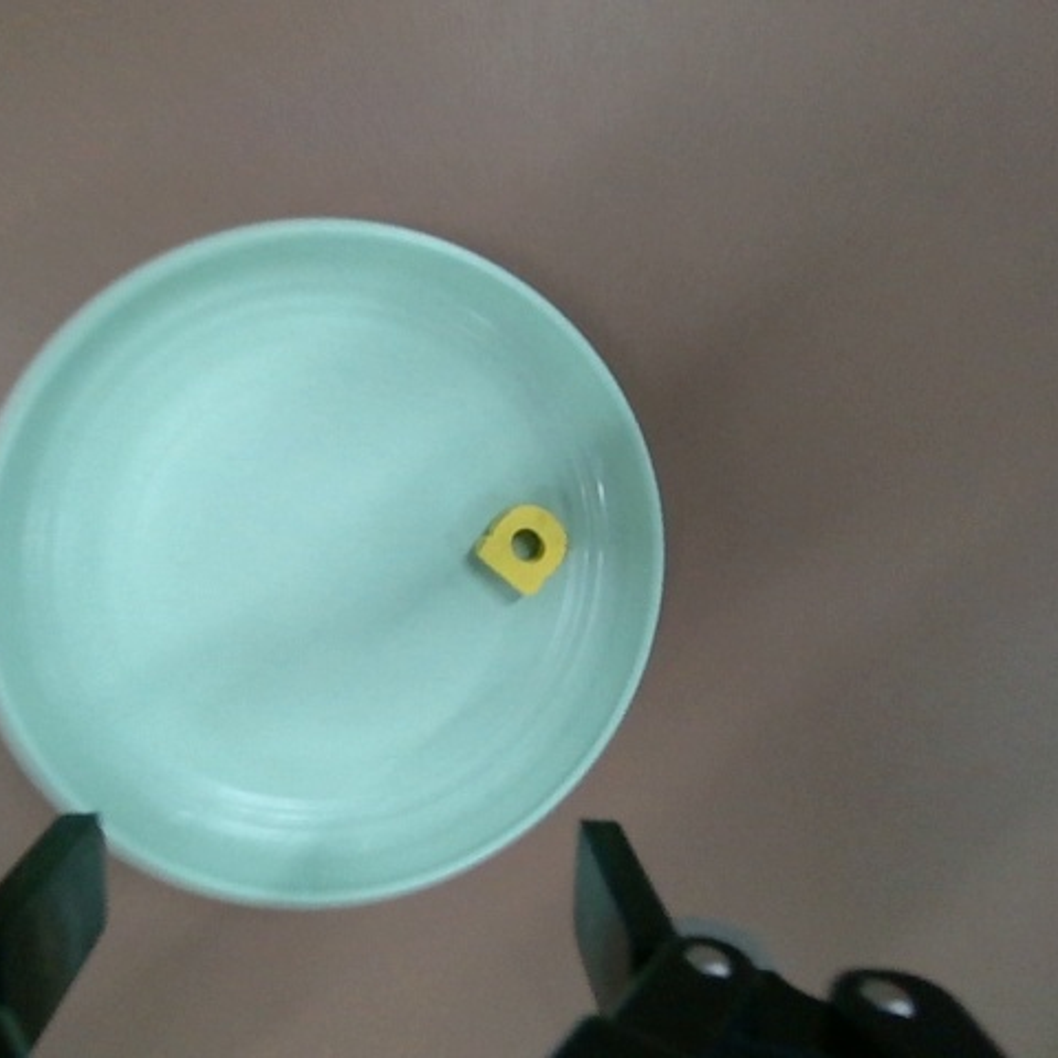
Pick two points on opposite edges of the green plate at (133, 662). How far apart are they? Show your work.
Real size ≈ 19.8 cm
Opposite edges: (311, 221), (311, 907)
Size in pixels = 907 − 221 = 686 px
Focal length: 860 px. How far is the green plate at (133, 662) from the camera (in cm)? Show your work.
Depth = focal length × real size / size in pixels = 860 × 19.8 / 686 = 24.8 cm
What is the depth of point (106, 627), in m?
0.251
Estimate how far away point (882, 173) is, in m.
0.279
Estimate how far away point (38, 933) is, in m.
0.123
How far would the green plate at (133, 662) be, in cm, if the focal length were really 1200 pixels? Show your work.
Depth = focal length × real size / size in pixels = 1200 × 19.8 / 686 = 34.6 cm
